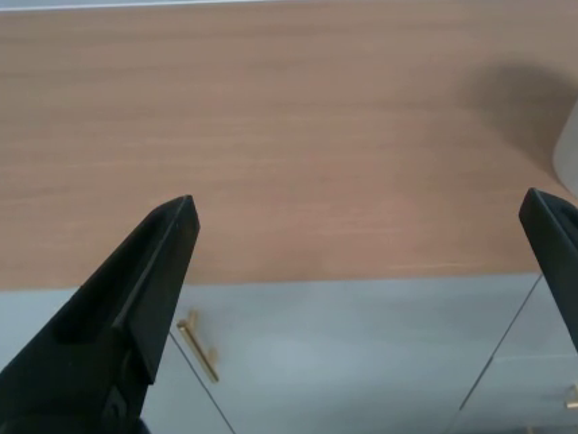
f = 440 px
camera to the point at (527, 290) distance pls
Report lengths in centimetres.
41.3 centimetres
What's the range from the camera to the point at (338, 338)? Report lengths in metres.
0.522 metres
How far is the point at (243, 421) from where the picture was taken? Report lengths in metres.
0.790 metres
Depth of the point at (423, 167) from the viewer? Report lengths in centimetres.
46.7 centimetres
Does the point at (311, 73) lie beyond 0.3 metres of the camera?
yes
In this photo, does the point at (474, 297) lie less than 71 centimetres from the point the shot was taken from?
yes
